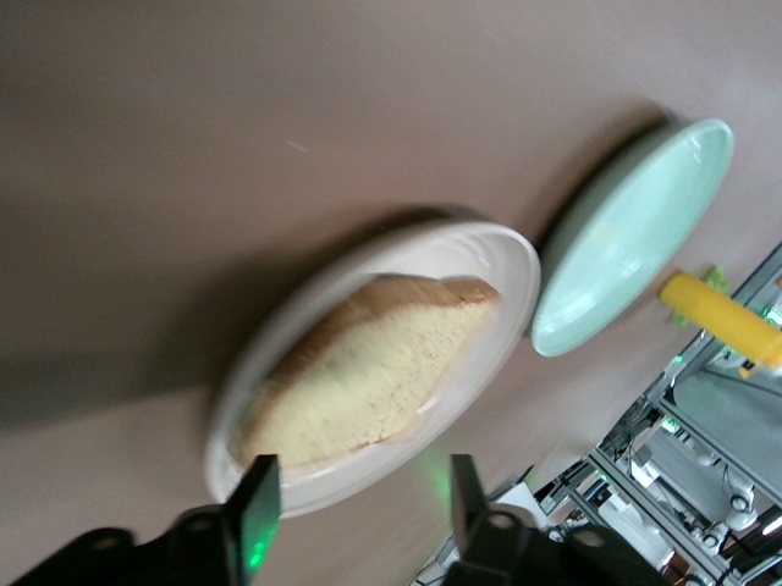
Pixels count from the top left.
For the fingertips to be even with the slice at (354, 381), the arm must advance 3.3 cm.
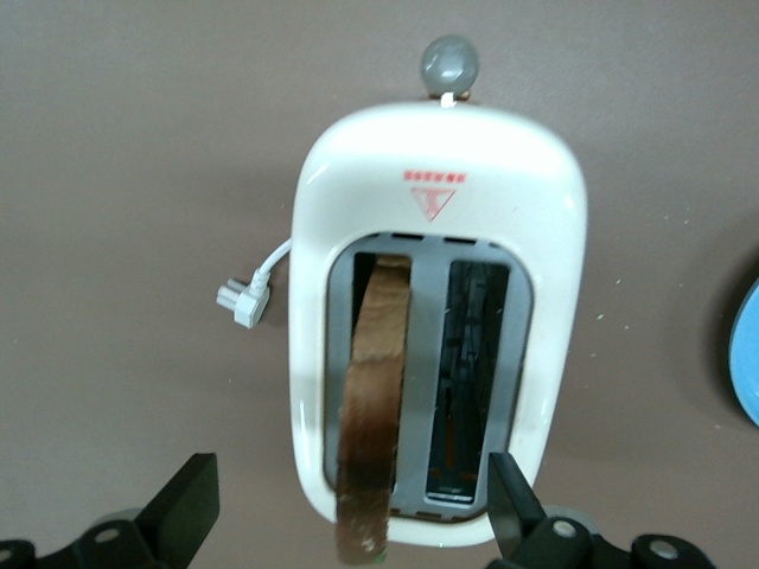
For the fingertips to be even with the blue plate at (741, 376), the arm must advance 17.3 cm.
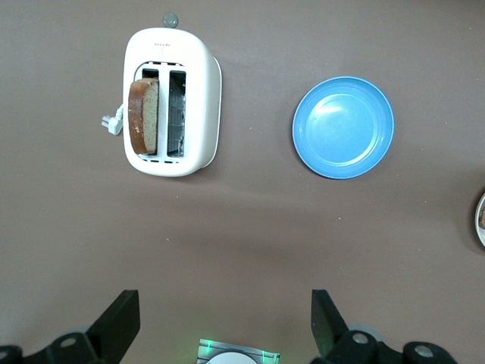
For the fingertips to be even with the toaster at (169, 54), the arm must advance 28.5 cm.
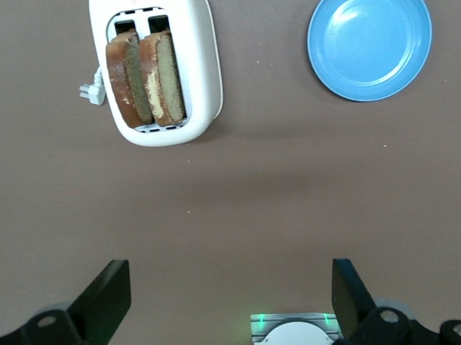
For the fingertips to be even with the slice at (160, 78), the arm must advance 21.1 cm.
